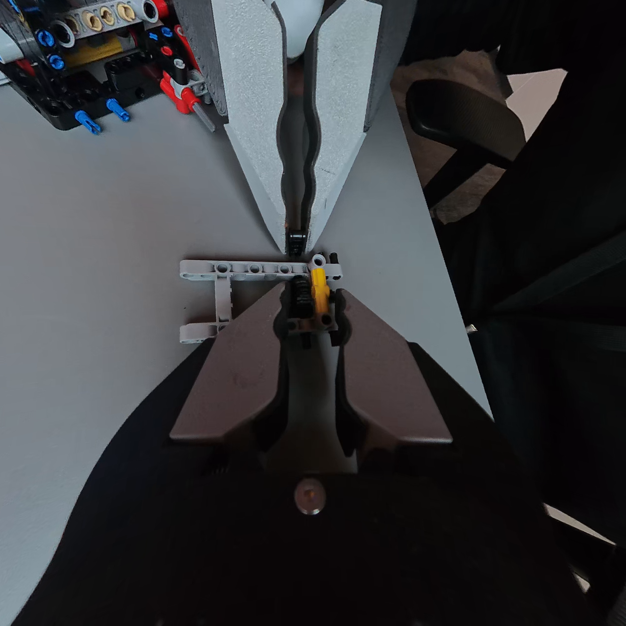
Guess how far the surface at (12, 0) is from the lens. Measure in cm. Digits only. Answer: 8.5
Guess how far the surface at (268, 75) is from the lens. Measure in cm. Digits only. Answer: 10.5
Guess how far the surface at (323, 451) is from the lens. Measure in cm. Digits only. Answer: 14.0
Guess how far the surface at (25, 350) is from the lens. Measure in cm. Digits only. Answer: 10.1
Guess how far the surface at (89, 446) is from the lens. Measure in cm. Digits only. Answer: 10.2
Guess how far the surface at (371, 68) is from the lens. Measure in cm. Digits only. Answer: 10.9
